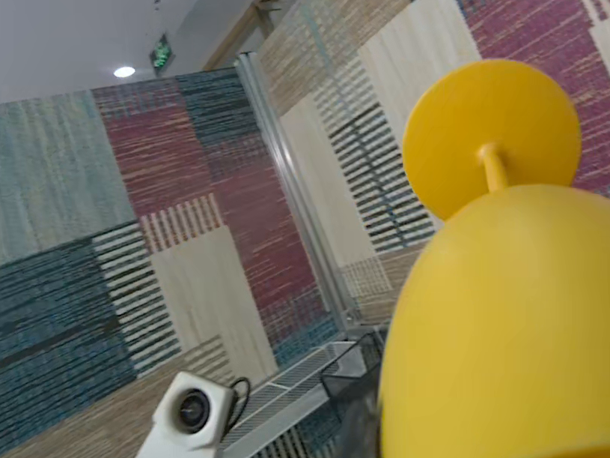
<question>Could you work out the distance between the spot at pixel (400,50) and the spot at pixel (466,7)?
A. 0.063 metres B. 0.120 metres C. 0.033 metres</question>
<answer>B</answer>
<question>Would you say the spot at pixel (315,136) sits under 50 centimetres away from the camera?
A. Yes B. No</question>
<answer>B</answer>
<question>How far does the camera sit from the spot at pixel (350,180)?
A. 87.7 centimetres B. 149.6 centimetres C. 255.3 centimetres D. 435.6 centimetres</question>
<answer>A</answer>
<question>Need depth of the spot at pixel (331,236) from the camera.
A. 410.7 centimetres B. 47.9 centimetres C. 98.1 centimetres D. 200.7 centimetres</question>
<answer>C</answer>
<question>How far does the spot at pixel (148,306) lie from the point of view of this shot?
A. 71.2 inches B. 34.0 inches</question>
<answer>B</answer>
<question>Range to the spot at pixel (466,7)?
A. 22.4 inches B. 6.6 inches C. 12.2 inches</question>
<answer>A</answer>
